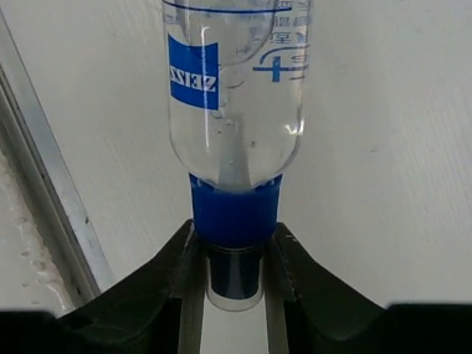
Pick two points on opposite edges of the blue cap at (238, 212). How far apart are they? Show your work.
Real span ≈ 2.0 cm
Edges: (194, 212), (276, 212)
Span in the image = 276 - 194 = 82 px
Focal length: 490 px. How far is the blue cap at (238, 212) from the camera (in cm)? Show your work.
Distance from the camera = focal length × real span / span in the image = 490 × 2.0 / 82 = 12.0 cm
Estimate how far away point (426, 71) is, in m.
0.280
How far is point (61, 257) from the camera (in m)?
0.400
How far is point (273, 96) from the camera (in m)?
0.099
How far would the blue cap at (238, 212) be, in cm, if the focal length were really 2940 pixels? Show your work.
Distance from the camera = focal length × real span / span in the image = 2940 × 2.0 / 82 = 71.7 cm
